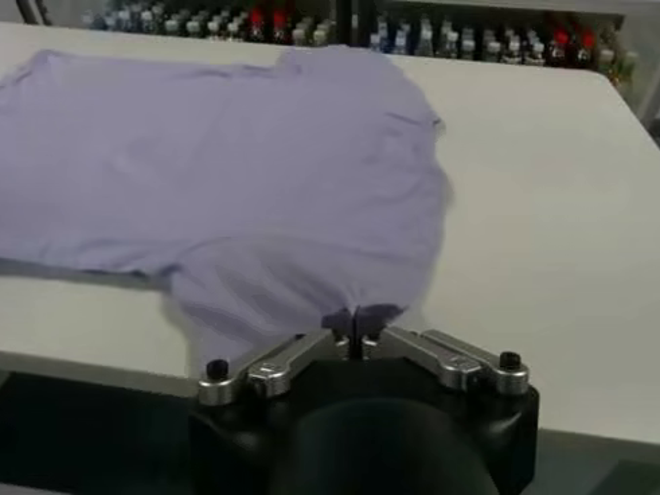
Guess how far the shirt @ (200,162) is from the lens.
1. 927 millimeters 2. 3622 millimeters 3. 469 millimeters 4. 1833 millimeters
3. 469 millimeters
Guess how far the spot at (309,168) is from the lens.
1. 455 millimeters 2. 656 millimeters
1. 455 millimeters
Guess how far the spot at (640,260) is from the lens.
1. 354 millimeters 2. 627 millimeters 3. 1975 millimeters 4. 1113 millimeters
1. 354 millimeters
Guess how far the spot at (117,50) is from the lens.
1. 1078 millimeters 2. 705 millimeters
2. 705 millimeters
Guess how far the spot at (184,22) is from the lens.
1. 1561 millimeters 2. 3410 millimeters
1. 1561 millimeters
